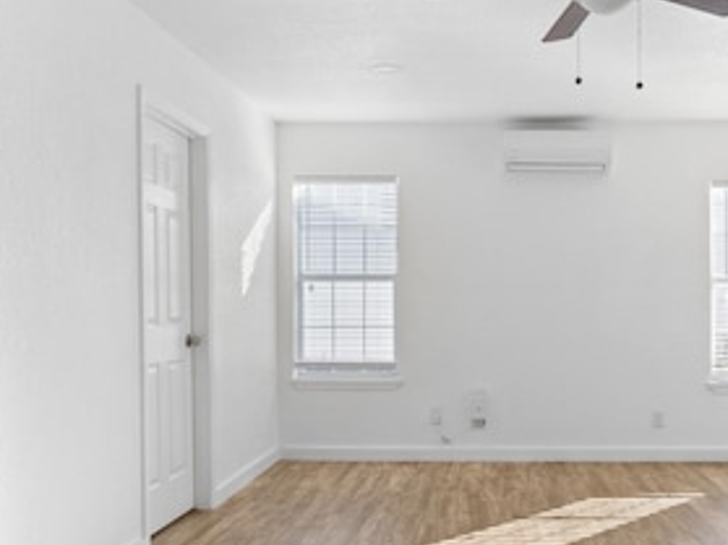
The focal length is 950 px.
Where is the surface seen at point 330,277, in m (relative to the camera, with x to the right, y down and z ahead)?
(-0.23, 0.05, 7.14)

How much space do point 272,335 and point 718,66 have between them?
355 centimetres

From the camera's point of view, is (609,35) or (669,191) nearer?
(609,35)

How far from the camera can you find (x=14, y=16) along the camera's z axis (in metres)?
3.47

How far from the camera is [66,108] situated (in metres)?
3.80

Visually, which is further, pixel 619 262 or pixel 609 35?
pixel 619 262

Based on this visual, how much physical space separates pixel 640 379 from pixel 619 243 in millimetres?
1008

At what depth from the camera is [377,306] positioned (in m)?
7.07

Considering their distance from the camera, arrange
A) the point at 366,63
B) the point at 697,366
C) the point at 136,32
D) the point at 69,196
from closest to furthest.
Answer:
the point at 69,196 → the point at 136,32 → the point at 366,63 → the point at 697,366

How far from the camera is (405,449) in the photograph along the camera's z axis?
6.94 metres

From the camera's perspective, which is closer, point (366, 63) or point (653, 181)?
point (366, 63)

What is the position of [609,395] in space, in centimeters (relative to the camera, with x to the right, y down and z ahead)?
(180, 90, 678)

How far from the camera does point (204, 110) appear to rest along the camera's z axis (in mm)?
5475

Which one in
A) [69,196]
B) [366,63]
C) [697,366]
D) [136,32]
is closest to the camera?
[69,196]

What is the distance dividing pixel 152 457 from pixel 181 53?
2065 millimetres

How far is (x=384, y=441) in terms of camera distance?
6980 mm

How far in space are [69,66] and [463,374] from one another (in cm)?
391

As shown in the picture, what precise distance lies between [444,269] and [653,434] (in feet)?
6.41

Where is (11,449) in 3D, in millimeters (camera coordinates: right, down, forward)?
(-1157, 596, 3304)

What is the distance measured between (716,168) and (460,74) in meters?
2.35

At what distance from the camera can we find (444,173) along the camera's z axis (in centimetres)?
699

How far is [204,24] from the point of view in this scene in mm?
4767

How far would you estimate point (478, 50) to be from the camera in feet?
16.6
